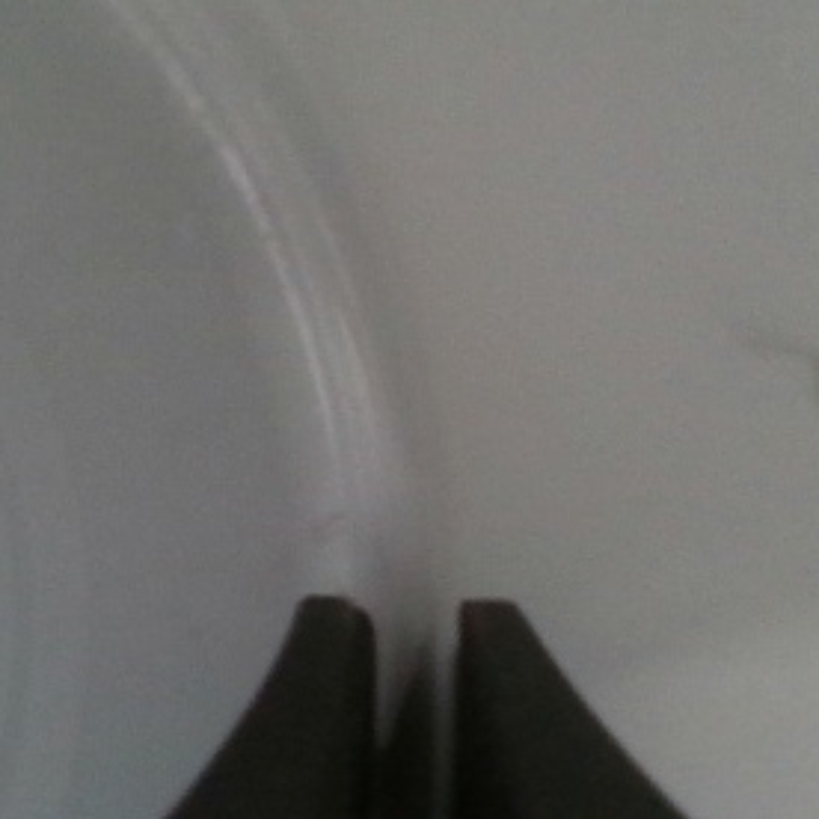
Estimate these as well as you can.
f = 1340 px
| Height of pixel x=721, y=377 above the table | 0 mm |
